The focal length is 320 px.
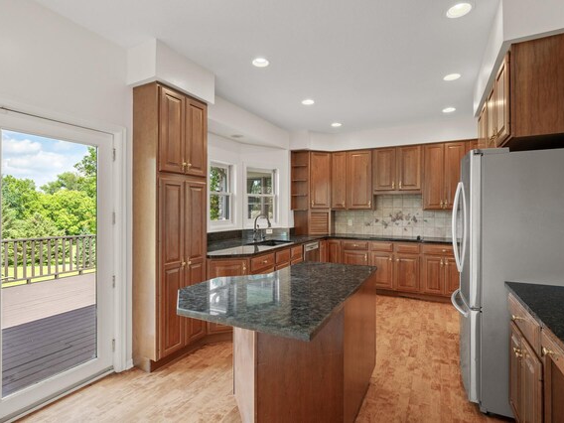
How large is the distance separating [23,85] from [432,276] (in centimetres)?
505

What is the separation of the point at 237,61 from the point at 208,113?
80 centimetres

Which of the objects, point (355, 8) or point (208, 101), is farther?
point (208, 101)

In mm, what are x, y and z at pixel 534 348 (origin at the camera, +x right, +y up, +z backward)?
(1239, -669, -1595)

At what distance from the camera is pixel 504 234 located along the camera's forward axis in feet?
6.65

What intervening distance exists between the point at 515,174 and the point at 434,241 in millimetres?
3003

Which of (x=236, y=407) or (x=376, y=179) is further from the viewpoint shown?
(x=376, y=179)

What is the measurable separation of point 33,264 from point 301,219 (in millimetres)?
4077

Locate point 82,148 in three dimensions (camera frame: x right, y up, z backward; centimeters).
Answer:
(-153, 48, -248)

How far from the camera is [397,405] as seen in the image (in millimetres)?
2237

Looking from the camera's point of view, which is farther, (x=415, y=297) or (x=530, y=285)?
(x=415, y=297)

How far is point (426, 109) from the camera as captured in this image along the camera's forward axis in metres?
4.33

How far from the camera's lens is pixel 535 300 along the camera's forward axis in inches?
66.7

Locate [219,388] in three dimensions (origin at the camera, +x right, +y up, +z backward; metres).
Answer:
(-0.47, -1.34, -2.45)

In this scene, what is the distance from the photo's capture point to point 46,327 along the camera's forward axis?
2268 mm

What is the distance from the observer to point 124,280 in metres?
2.72

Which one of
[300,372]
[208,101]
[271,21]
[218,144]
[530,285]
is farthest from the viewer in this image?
[218,144]

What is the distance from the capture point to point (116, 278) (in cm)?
269

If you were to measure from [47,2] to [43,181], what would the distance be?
1.18m

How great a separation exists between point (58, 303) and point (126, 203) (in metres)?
0.89

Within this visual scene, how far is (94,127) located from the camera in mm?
2494

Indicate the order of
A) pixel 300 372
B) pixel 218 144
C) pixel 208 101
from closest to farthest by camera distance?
pixel 300 372 → pixel 208 101 → pixel 218 144

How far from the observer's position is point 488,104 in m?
2.85
